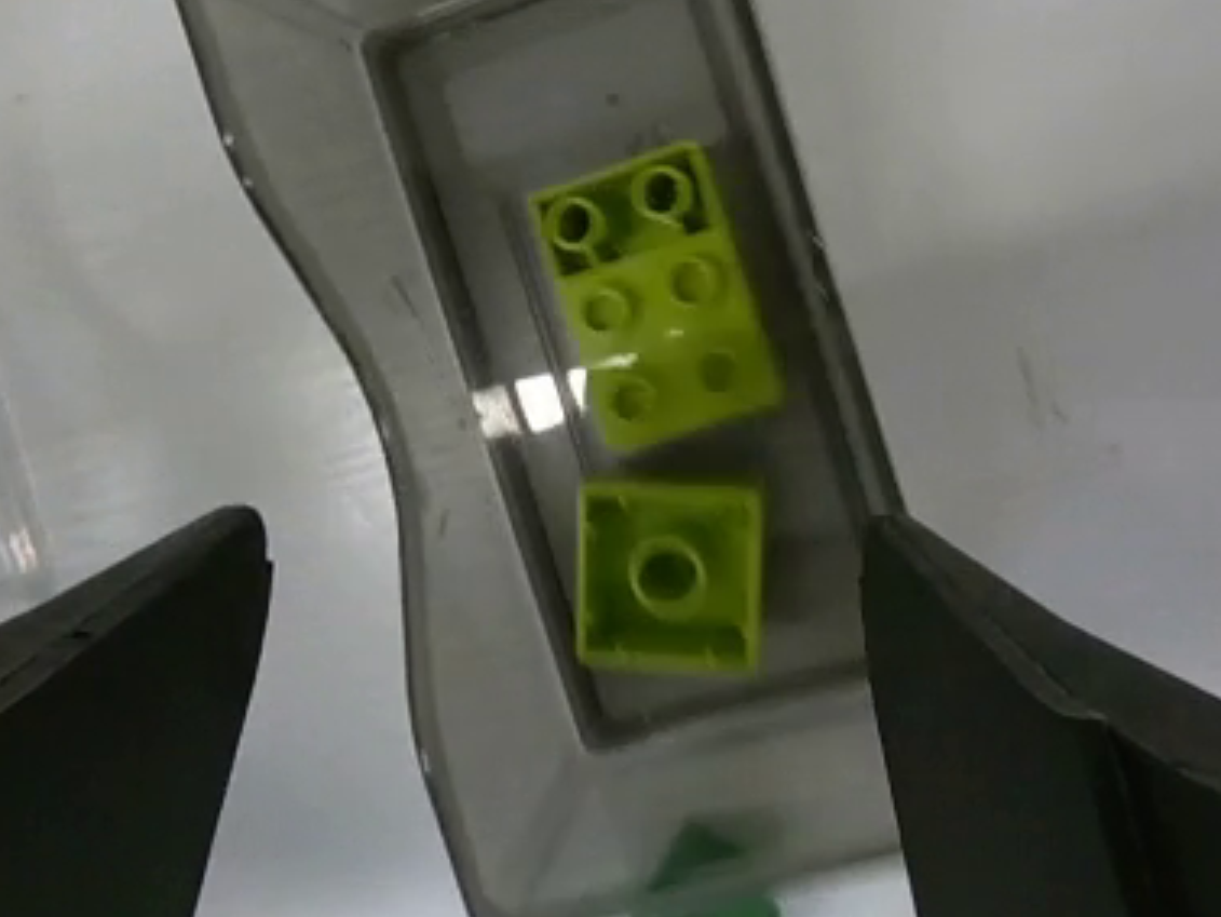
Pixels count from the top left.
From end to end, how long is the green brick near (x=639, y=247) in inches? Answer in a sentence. At full length, the green brick near (x=639, y=247) measures close to 1.9 inches.
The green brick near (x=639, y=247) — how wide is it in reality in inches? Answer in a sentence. For the green brick near (x=639, y=247), the width is 1.2 inches.
